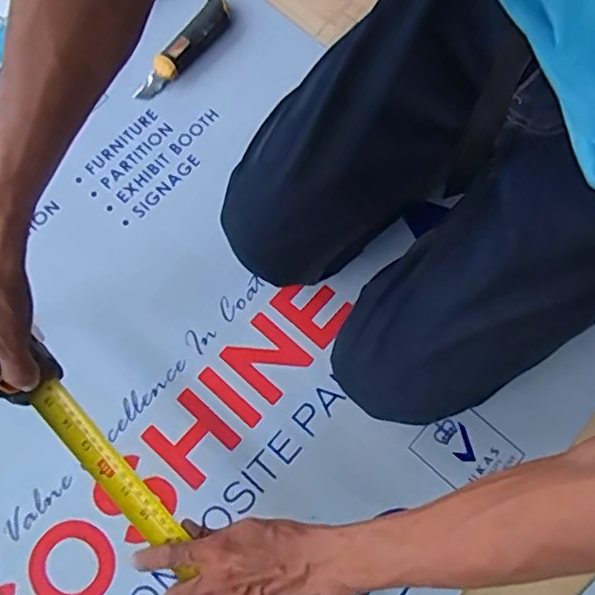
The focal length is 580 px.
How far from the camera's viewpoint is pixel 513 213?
0.42m

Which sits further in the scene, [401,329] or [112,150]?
[112,150]

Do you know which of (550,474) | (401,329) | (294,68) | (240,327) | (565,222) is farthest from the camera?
(294,68)

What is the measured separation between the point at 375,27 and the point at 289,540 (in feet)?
1.33

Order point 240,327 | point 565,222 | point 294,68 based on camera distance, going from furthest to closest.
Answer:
point 294,68 > point 240,327 > point 565,222

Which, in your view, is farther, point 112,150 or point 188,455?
point 112,150

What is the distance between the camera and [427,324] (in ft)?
1.51

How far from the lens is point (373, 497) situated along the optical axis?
57.3 centimetres

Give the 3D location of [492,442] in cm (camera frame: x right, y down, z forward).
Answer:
(20.1, 14.8, 58.6)

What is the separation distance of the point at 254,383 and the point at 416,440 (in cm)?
17.6

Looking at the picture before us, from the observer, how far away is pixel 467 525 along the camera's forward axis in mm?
329

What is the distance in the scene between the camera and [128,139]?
2.221 feet

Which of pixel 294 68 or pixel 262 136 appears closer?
pixel 262 136

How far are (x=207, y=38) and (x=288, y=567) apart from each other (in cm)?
58.5

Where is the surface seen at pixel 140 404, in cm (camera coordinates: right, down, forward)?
(-16.1, 11.0, 59.9)

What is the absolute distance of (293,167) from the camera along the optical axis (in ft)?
1.62

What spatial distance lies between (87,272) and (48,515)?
0.822 ft

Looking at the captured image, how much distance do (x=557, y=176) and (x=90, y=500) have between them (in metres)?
0.51

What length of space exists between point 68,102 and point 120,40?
5.1 cm

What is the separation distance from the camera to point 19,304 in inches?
16.49

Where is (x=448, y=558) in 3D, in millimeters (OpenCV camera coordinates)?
(90, 155, 340)

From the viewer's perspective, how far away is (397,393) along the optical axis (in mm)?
481

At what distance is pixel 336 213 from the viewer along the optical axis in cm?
51.1
